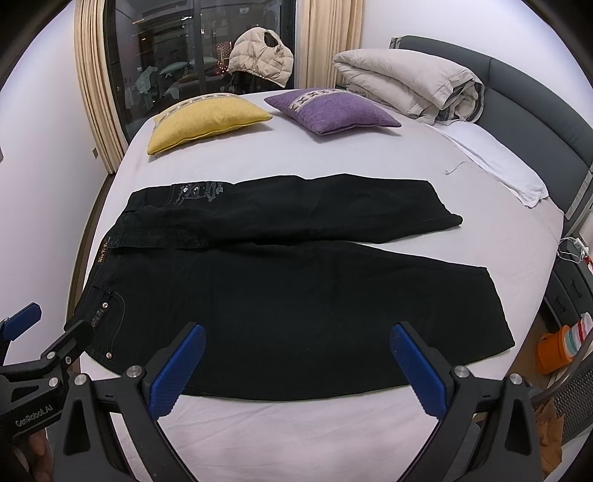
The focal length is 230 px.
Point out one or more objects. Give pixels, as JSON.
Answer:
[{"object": "orange container", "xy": [556, 349]}]

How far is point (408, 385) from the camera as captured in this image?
0.234 meters

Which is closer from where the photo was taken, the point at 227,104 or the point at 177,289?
the point at 177,289

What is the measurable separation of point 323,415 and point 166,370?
0.221m

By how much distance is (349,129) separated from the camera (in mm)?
765

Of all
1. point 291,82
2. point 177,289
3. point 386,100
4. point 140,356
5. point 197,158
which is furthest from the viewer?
point 291,82

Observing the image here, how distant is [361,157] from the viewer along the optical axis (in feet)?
1.994

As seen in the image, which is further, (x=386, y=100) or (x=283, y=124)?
(x=386, y=100)

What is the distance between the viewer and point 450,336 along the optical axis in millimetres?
272

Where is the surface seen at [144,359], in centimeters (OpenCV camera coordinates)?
(-20.7, 14.2, 23.9)

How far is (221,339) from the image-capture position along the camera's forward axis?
0.885 ft

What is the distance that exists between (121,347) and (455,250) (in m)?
0.620

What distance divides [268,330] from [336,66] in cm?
188.2

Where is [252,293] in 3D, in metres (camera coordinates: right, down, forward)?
(-0.061, 0.054, 0.314)

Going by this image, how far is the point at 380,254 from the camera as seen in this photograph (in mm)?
362

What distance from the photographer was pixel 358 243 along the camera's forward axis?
389 millimetres

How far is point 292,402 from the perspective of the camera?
0.744 ft

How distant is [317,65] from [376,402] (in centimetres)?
263.9
